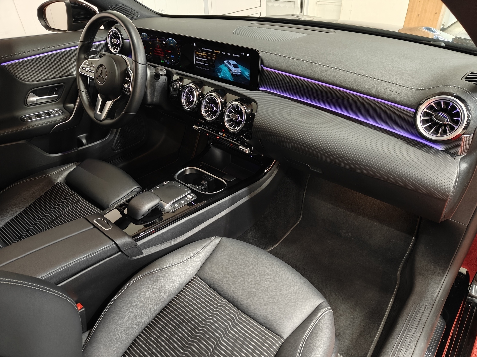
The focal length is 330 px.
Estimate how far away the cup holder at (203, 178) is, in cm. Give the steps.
Endpoints: (178, 171), (220, 191)
True span ≈ 15.4 cm
Span in pixels = sqrt((220 - 178)^2 + (191 - 171)^2) = 47 px
Distance from the camera = focal length * true span / span in pixels = 330 * 15.4 / 47 = 108.1 cm
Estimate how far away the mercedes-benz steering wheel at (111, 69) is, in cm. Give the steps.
Endpoints: (111, 10), (111, 128)
True span ≈ 39.7 cm
Span in pixels = 128 - 10 = 118 px
Distance from the camera = focal length * true span / span in pixels = 330 * 39.7 / 118 = 111.0 cm
